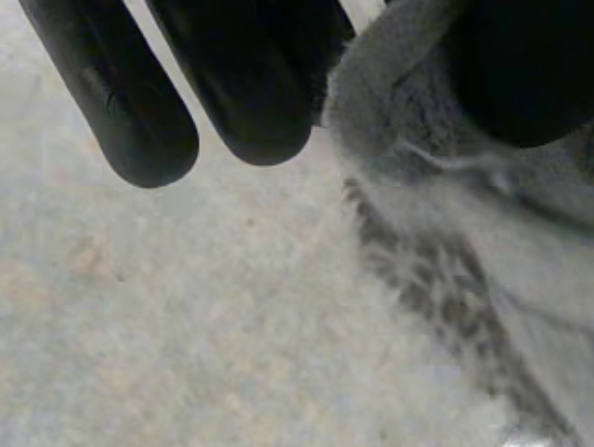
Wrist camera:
The point at <388, 399> appears at a camera distance of 27.1 inches.
Looking through the camera, the point at <30, 254> is about 25.6 inches away.
The distance between the lens and the point at <367, 412> is 27.0 inches.
The camera is separated from the point at <351, 328> by 27.0 inches.
The Euclidean distance from the point at <60, 224> to the point at <30, 254> measures 1.4 inches.
From the viewpoint of this photo, the point at <60, 433> is 25.6 inches away.
The depth of the point at <60, 224> is 25.8 inches.
